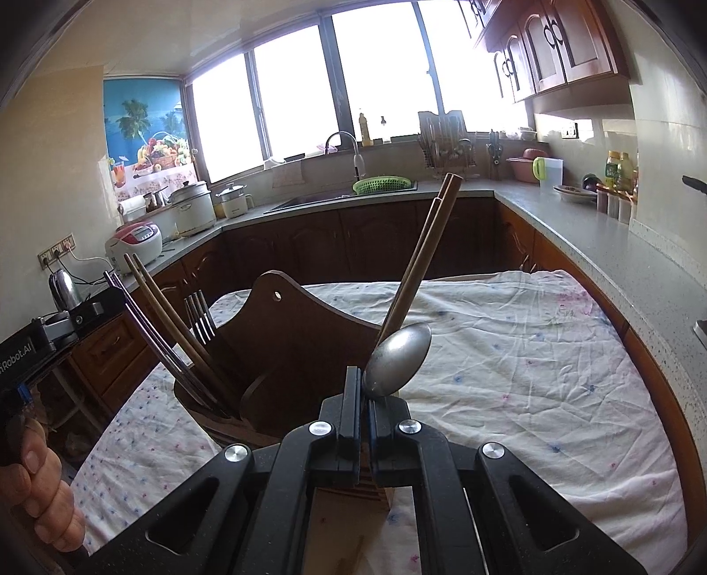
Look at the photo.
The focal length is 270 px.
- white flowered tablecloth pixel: [530, 354]
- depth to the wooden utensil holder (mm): 171
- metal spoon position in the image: [398, 359]
